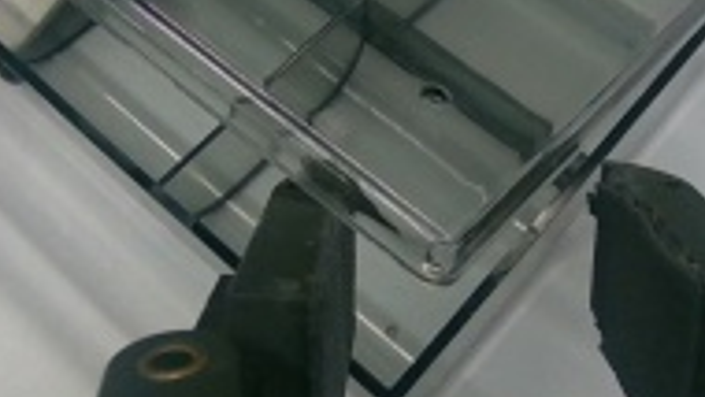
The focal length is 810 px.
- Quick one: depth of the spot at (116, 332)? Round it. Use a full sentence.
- From the viewpoint of this photo, the spot at (116, 332) is 17 cm away.
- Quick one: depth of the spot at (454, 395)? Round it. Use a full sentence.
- From the viewpoint of this photo, the spot at (454, 395) is 16 cm away.
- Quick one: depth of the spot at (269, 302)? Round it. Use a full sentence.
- From the viewpoint of this photo, the spot at (269, 302) is 7 cm away.
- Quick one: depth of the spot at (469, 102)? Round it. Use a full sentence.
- From the viewpoint of this photo, the spot at (469, 102) is 18 cm away.
